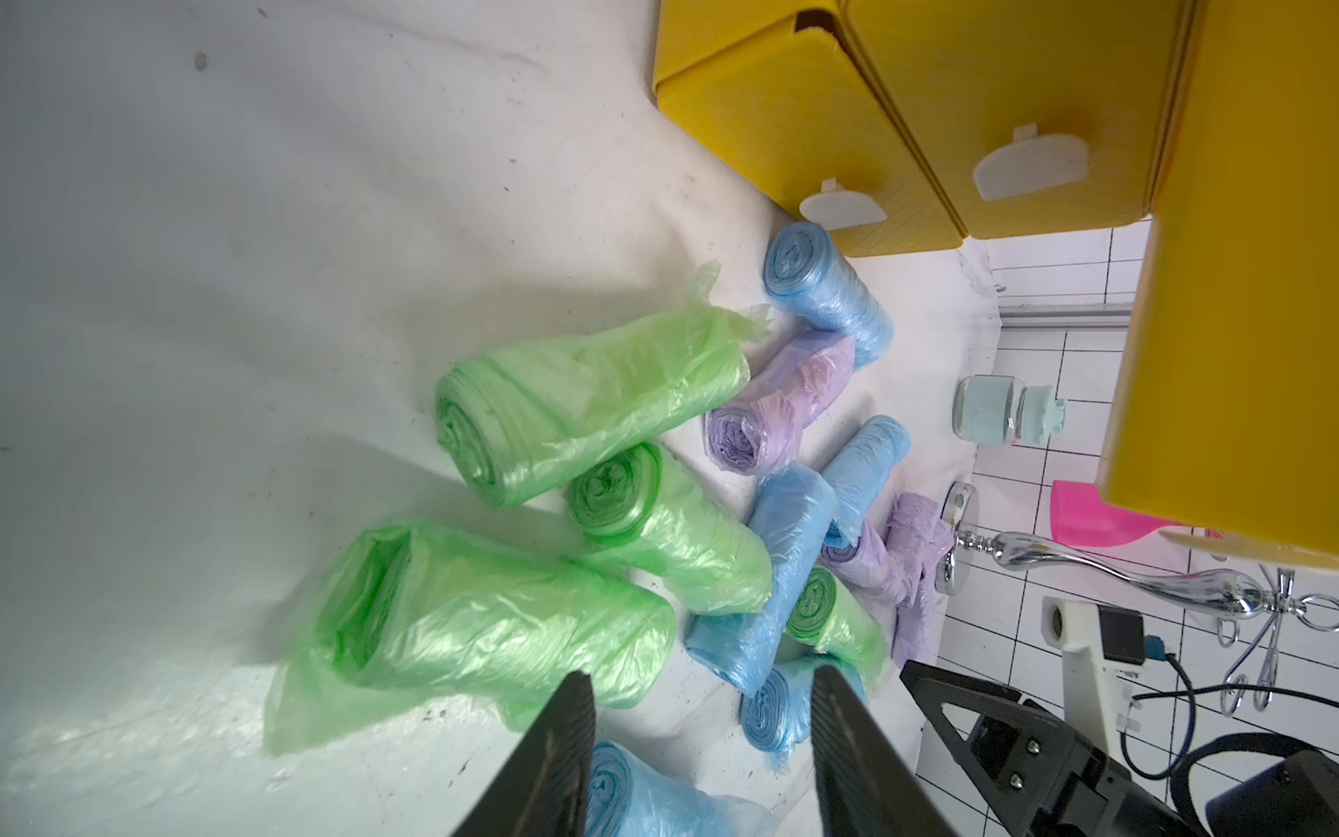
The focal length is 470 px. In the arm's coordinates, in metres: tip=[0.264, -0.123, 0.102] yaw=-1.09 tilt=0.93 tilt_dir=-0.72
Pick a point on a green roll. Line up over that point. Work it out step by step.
Green roll: at (470, 624)
Spot straight below the gripper: (529, 590)
Offset right in the image ~ -0.017 m
Offset up in the image ~ -0.001 m
Image right, in the arm's axes = (cos(yaw), sin(yaw)) = (cos(-1.09), sin(-1.09)) = (0.462, -0.887)
Image up, in the arm's axes = (-sin(yaw), cos(yaw)) = (0.887, 0.462)
Move = offset right * image right + offset up * image up = -0.017 * (0.462, -0.887) + (-0.001) * (0.887, 0.462) = (-0.009, 0.015) m
Goal = tip + move = (0.264, -0.123) + (-0.009, 0.015) = (0.255, -0.108) m
Distance to move = sqrt((-0.009)**2 + 0.015**2) = 0.017 m
Lined up before the move (within 0.02 m)? 0.017 < 0.02, so yes
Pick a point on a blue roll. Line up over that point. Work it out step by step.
Blue roll: at (638, 796)
Spot straight below the gripper: (529, 590)
Offset right in the image ~ 0.036 m
Offset up in the image ~ -0.092 m
Image right, in the arm's axes = (cos(yaw), sin(yaw)) = (cos(-1.09), sin(-1.09)) = (0.462, -0.887)
Image up, in the arm's axes = (-sin(yaw), cos(yaw)) = (0.887, 0.462)
Move = offset right * image right + offset up * image up = 0.036 * (0.462, -0.887) + (-0.092) * (0.887, 0.462) = (-0.065, -0.074) m
Goal = tip + move = (0.264, -0.123) + (-0.065, -0.074) = (0.199, -0.197) m
Distance to move = sqrt((-0.065)**2 + (-0.074)**2) = 0.098 m
Lined up before the move (within 0.02 m)? 0.098 >= 0.02, so no
